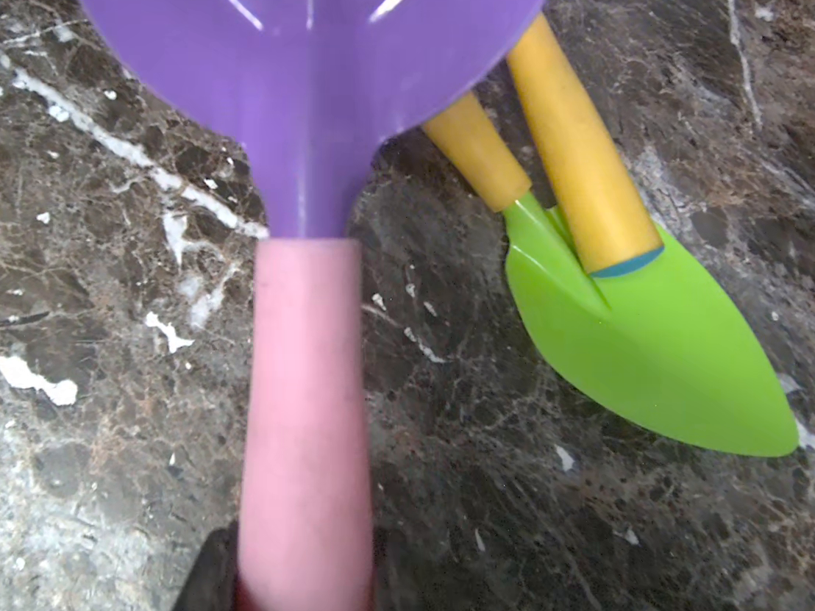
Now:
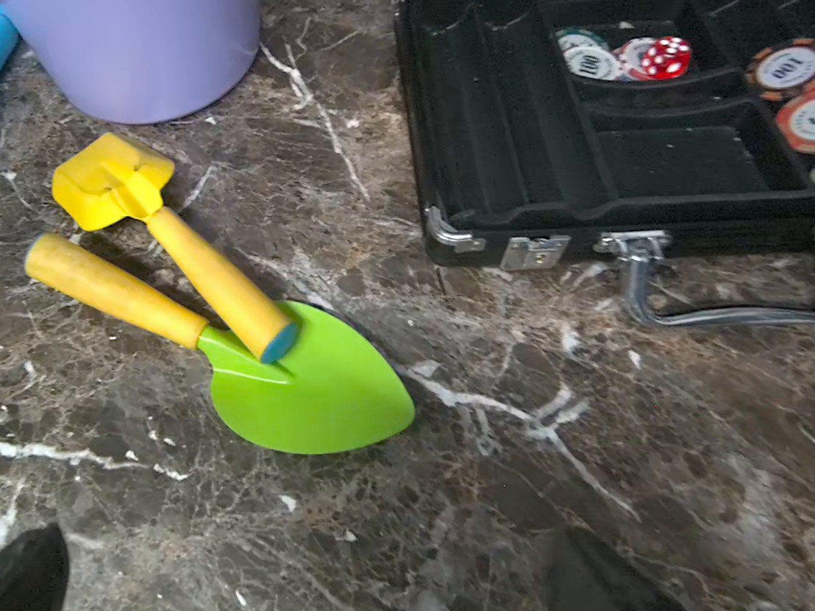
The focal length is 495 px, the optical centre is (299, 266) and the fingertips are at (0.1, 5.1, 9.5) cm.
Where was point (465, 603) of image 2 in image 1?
out of view
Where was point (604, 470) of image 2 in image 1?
out of view
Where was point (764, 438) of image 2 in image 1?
out of view
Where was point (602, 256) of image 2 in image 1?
out of view
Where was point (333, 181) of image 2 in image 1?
[718, 80]
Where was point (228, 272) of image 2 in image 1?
[604, 143]
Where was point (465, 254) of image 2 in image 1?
out of view
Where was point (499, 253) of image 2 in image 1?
out of view
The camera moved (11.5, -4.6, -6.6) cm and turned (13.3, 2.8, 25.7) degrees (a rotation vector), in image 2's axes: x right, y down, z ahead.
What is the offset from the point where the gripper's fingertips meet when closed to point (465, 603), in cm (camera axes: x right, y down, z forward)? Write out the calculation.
In image 1: out of view, so can't triangulate
Depth by eye ≈ 20.4 cm
Right of the camera ≈ 6.9 cm
Down from the camera ≈ 13.0 cm
From the fingertips = (right, down, depth) - fingertips = (6.9, 13.0, 20.4) - (0.1, 5.1, 9.5) = (6.8, 7.9, 10.9) cm
Is that point where the fingertips would close? no
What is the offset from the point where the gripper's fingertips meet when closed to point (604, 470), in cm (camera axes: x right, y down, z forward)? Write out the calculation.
In image 1: out of view, so can't triangulate
Depth by eye ≈ 22.5 cm
Right of the camera ≈ 13.9 cm
Down from the camera ≈ 8.7 cm
From the fingertips = (right, down, depth) - fingertips = (13.9, 8.7, 22.5) - (0.1, 5.1, 9.5) = (13.8, 3.6, 13.0) cm
Is that point where the fingertips would close? no
